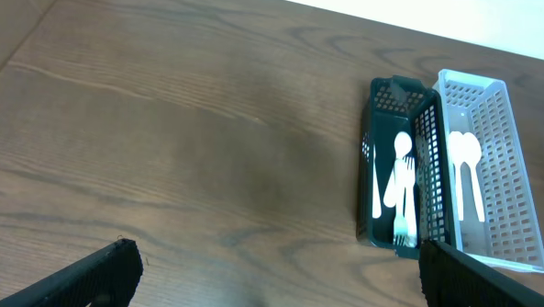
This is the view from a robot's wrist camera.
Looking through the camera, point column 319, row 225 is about 494mm away.
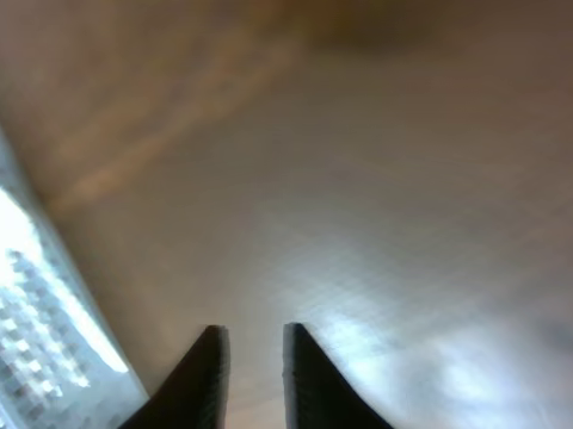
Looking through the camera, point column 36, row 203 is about 251mm away.
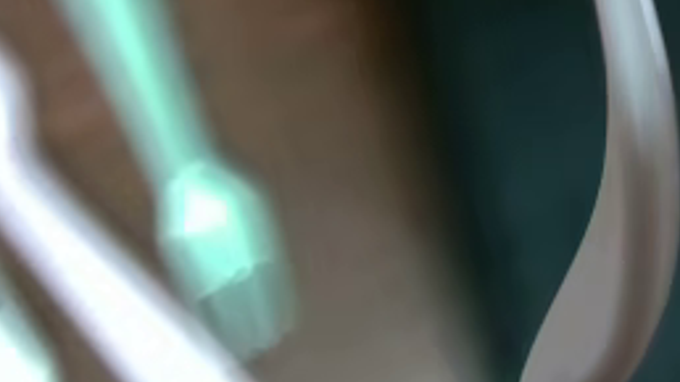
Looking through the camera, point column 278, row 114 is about 278mm away.
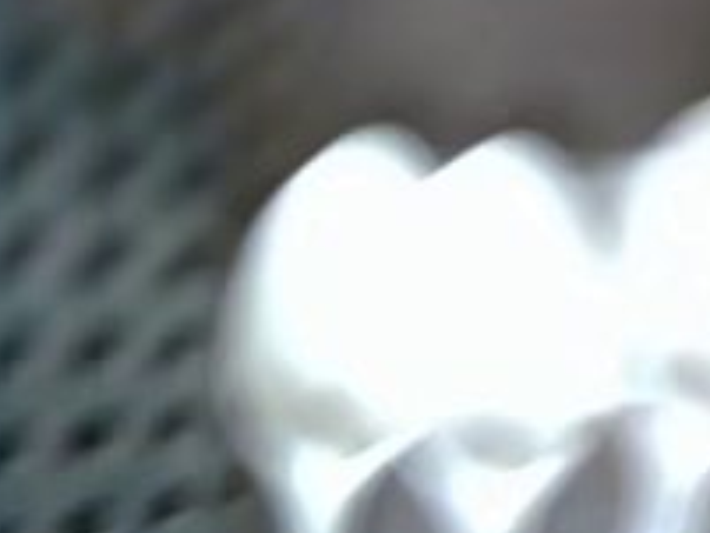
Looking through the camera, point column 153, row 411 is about 198mm away.
